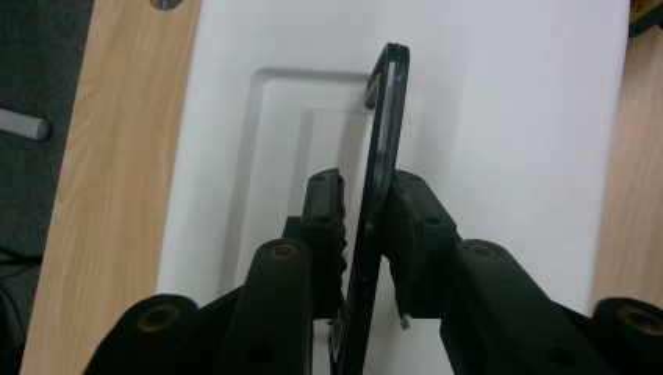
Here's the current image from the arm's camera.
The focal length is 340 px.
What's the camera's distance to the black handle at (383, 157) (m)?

About 0.087 m from the camera.

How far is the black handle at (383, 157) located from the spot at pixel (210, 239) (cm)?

Approximately 9.7 cm.

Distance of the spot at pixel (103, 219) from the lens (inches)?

Approximately 13.2 in.

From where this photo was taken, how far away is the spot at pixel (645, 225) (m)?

Depth: 0.237 m.

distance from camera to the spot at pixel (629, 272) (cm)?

23.8 cm, roughly.

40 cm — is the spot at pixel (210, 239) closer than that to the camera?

yes

